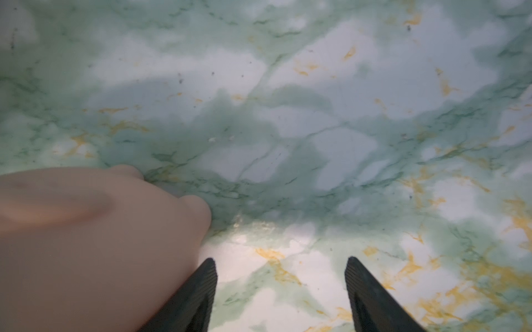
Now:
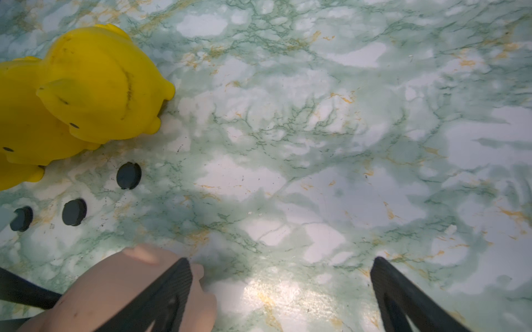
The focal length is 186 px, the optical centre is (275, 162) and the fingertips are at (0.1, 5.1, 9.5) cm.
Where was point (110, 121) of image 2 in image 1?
out of view
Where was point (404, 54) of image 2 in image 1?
out of view
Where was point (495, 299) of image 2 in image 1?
out of view
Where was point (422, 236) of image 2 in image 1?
[489, 111]
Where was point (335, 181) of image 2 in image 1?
[355, 47]
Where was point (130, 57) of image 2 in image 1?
out of view
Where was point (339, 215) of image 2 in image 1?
[366, 107]
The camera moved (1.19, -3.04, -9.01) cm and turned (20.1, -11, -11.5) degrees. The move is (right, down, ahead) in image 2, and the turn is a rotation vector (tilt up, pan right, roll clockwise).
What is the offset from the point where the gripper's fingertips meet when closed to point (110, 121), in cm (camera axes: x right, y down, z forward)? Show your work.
In image 1: out of view, so can't triangulate
Depth by eye ≈ 20.1 cm
Right of the camera ≈ -18.0 cm
Down from the camera ≈ -4.2 cm
Offset = (right, down, depth) − fingertips = (-18.0, -4.2, 20.1) − (0.1, 5.1, 9.5) = (-18.1, -9.3, 10.6) cm
Between the fingers? no
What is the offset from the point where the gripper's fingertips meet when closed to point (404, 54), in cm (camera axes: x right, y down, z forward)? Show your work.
In image 1: out of view, so can't triangulate
Depth by eye ≈ 21.0 cm
Right of the camera ≈ 14.5 cm
Down from the camera ≈ -11.4 cm
Offset = (right, down, depth) − fingertips = (14.5, -11.4, 21.0) − (0.1, 5.1, 9.5) = (14.4, -16.5, 11.5) cm
Between the fingers? no
